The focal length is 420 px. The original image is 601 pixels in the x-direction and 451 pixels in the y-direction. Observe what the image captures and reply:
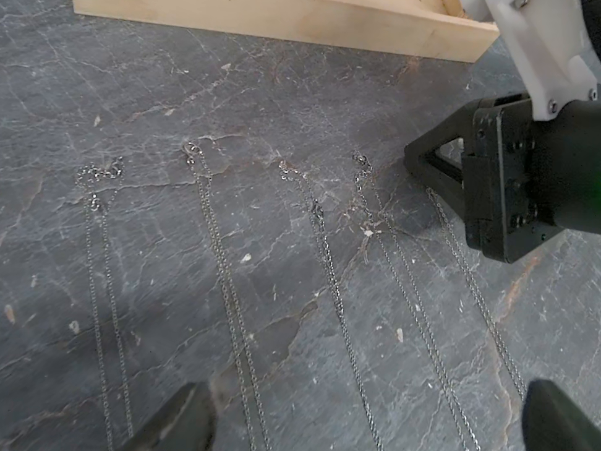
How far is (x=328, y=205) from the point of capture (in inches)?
9.41

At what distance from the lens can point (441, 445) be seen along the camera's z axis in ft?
0.681

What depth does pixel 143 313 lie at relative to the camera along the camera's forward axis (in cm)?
19.0

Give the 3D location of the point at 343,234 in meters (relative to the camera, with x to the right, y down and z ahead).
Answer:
(0.026, 0.004, 0.235)

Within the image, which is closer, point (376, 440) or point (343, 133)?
point (376, 440)

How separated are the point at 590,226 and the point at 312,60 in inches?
7.69

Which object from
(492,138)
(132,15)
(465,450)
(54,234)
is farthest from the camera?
(132,15)

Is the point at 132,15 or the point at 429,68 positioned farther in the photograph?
the point at 429,68

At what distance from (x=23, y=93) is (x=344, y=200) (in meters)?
0.164

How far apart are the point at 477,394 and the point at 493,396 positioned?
0.42 inches

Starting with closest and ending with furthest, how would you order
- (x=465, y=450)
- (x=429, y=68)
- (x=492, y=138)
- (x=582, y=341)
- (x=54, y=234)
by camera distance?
(x=492, y=138)
(x=54, y=234)
(x=465, y=450)
(x=582, y=341)
(x=429, y=68)

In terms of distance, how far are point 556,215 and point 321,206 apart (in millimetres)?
121

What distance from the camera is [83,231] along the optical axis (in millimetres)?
194

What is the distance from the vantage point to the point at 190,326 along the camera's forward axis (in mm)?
193

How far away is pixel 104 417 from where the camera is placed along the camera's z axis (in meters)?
0.173

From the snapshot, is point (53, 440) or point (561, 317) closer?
point (53, 440)

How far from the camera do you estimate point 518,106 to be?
6.43 inches

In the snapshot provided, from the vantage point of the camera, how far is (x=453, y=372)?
0.736 ft

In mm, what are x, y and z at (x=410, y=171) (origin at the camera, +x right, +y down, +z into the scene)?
(73, -34, 262)

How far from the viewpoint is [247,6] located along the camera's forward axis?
247mm

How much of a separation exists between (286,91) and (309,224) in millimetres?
86

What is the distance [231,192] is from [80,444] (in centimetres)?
11.2

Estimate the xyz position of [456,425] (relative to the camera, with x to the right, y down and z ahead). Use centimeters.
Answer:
(8.1, 9.4, 21.4)
